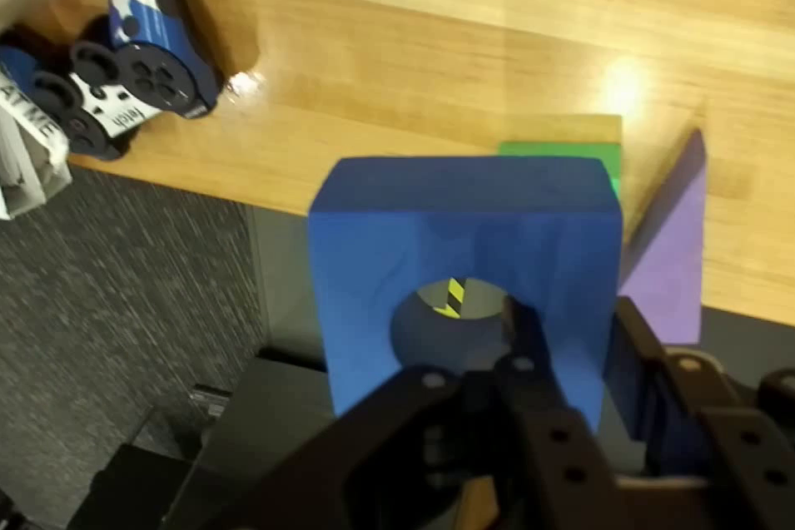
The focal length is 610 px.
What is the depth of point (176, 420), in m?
3.102
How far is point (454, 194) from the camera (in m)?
0.151
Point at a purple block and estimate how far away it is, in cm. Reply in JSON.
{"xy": [663, 252], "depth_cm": 36.0}
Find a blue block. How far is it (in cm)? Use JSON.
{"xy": [507, 220], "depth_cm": 14.4}
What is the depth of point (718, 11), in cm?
29.8
